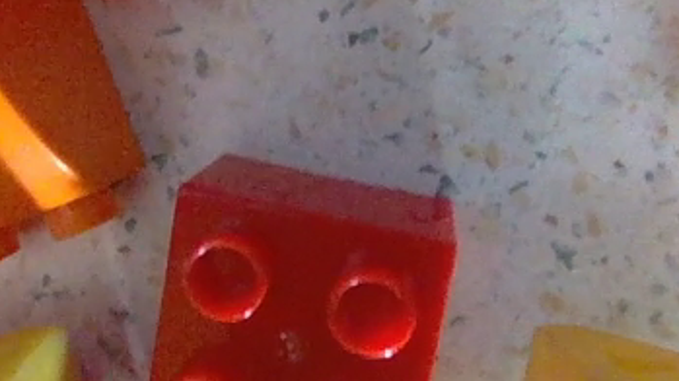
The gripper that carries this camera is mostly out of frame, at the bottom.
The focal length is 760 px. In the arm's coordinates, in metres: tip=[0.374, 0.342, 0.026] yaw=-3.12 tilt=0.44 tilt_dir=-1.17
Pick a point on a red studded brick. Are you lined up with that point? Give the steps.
Red studded brick: at (304, 354)
Spot straight below the gripper: (298, 364)
Gap right in the picture: about 0.002 m
Gap up in the picture: about 0.005 m
Picture right, in the arm's axes = (cos(yaw), sin(yaw)) = (cos(-3.12), sin(-3.12)) = (-1.000, -0.022)
Picture up, in the arm's axes = (-sin(yaw), cos(yaw)) = (0.022, -1.000)
Move = gap right * picture right + gap up * picture up = 0.002 * (-1.000, -0.022) + 0.005 * (0.022, -1.000) = (-0.002, -0.005) m
New position = tip + move = (0.374, 0.342) + (-0.002, -0.005) = (0.372, 0.337) m
Length of the move = sqrt((-0.002)^2 + (-0.005)^2) = 0.005 m
Lined up (within 0.02 m)? 0.005 < 0.02, so yes
